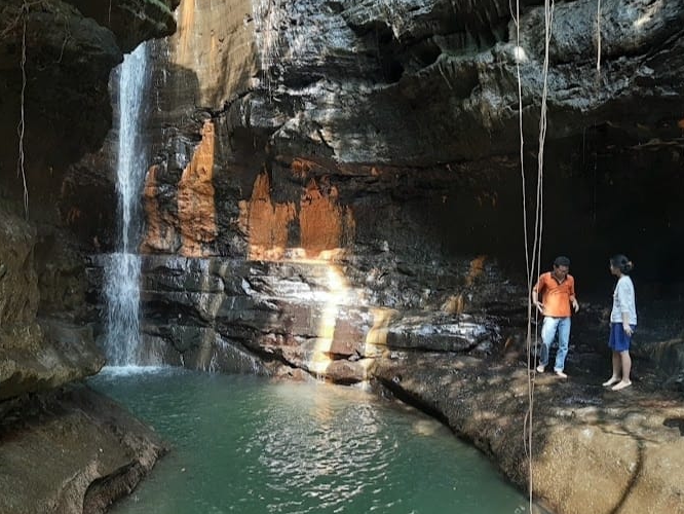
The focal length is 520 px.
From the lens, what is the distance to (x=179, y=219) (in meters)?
14.1

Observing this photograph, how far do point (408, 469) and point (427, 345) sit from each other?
13.1 feet

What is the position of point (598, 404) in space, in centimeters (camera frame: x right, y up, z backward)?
(310, -178, -634)

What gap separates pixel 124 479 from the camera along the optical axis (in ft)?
16.7

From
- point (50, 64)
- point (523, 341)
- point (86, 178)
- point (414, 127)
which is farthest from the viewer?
point (86, 178)

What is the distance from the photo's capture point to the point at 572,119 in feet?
28.0

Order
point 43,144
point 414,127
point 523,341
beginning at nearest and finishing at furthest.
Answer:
point 43,144, point 523,341, point 414,127

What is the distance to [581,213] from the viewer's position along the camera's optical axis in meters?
10.5

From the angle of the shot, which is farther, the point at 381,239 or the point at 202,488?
the point at 381,239

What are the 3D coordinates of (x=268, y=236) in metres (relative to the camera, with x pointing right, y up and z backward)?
(-1.98, 0.54, -14.00)

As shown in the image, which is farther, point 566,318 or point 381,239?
point 381,239

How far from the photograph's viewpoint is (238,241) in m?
14.0

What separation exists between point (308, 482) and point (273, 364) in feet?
18.2

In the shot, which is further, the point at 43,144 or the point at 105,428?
the point at 43,144

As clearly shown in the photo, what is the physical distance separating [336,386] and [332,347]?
31.5 inches

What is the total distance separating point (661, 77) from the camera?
757 centimetres

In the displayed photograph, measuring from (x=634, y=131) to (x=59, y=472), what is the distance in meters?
9.25

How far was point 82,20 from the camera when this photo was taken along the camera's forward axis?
242 inches

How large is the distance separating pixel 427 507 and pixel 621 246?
25.0 feet

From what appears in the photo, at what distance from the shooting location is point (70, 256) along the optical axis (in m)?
9.82

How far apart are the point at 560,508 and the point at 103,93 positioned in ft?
26.8

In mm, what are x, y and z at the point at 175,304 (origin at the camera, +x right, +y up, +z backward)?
(-3894, -1113, -12069)

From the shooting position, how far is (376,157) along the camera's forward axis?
11950 millimetres
